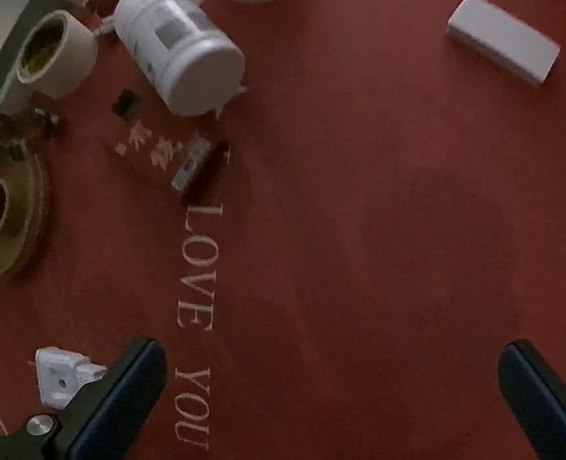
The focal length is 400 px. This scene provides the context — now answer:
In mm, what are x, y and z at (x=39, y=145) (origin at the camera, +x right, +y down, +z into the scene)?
(-143, -48, 200)

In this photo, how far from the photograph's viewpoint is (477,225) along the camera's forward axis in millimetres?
147

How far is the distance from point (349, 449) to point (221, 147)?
0.472 feet

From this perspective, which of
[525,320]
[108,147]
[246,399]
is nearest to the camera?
[525,320]

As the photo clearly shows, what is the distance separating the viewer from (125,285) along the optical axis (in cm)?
18.5

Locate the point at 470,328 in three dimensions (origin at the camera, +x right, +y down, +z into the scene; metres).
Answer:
(0.073, 0.040, 0.143)

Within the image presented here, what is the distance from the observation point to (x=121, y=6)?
0.532 ft

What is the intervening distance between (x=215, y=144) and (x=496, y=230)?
0.404ft

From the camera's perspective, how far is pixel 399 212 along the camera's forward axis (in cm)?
15.5

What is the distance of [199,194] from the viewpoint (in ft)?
0.588

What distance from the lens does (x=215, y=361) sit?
0.169m

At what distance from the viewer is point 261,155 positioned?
0.568ft

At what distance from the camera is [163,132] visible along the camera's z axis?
176mm

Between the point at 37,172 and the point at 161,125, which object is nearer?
the point at 161,125

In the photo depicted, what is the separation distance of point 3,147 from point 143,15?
13.1cm

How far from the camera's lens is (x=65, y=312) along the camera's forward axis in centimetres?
19.5

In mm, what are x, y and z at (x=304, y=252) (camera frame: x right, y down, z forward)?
(9, 9, 164)

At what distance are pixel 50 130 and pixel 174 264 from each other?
0.390 feet

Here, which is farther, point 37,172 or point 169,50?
point 37,172

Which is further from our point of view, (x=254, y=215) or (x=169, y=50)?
(x=254, y=215)

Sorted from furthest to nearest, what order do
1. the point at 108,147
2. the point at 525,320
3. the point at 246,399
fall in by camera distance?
the point at 108,147 > the point at 246,399 > the point at 525,320

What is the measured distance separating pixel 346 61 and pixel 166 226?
0.112m

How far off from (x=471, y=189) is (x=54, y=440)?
16.2 centimetres
